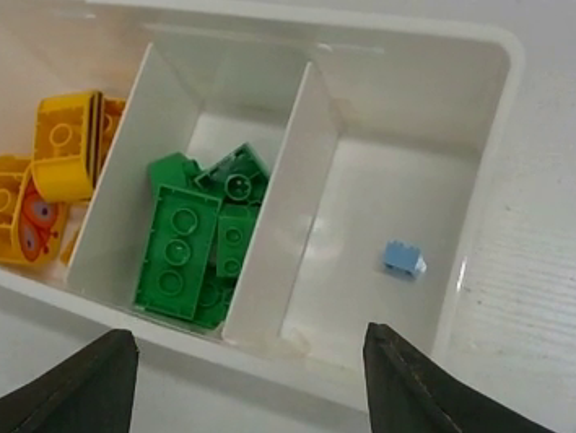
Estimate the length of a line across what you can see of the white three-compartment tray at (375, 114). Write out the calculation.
Physical size ≈ 14.3 cm
Edges: (140, 339), (231, 3)
Apparent size = sqrt((231 - 140)^2 + (339 - 3)^2) = 348 px
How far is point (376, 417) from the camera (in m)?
0.131
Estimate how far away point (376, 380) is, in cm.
13.0
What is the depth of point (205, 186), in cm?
32.0
